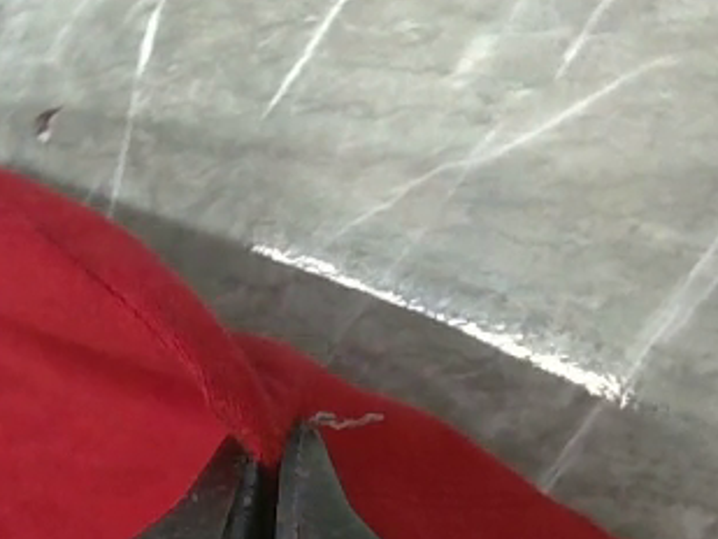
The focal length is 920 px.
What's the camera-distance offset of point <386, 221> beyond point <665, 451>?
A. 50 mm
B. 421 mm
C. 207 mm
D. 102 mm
A
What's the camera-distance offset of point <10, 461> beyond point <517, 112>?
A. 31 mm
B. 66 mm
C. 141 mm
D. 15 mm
B
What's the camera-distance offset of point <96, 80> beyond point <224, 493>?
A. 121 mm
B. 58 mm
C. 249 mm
C
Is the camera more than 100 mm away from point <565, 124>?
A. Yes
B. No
A
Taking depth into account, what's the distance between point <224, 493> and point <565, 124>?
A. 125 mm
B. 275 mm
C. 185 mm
C
